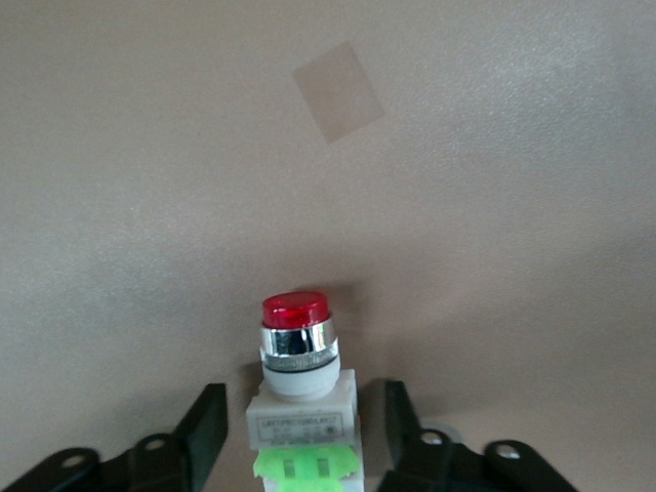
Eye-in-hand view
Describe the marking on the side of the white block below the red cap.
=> It has a rectangular label outlined with a border and printed with dark text.
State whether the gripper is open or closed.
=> The gripper is open, with its two black fingers spread apart.
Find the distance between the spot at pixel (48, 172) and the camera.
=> 15.5 cm
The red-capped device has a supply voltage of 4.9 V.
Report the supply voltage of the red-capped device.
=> 4.9 V
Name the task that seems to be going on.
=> Picking up a red-capped indicator or button
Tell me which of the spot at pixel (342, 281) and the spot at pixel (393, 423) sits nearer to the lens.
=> The spot at pixel (393, 423)
